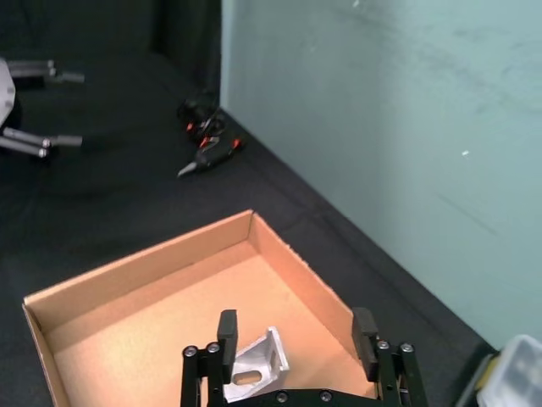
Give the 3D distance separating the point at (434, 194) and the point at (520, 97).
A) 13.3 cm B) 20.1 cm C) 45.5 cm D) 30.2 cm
B
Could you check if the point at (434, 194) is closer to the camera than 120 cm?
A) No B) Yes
B
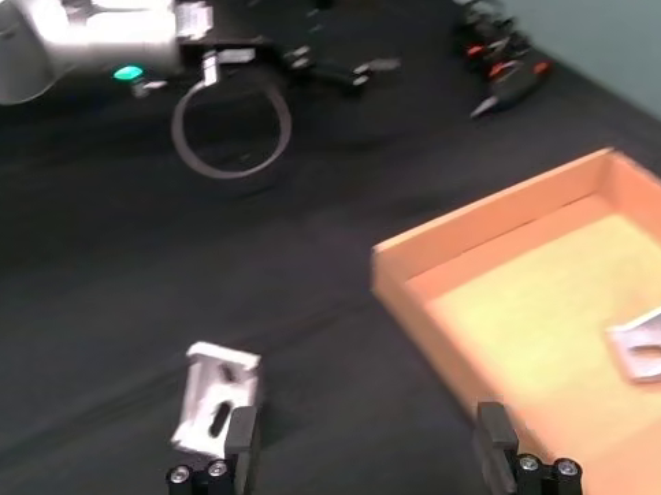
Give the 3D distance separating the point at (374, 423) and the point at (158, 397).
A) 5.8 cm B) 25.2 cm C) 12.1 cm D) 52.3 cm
C
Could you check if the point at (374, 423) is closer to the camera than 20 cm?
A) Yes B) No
B
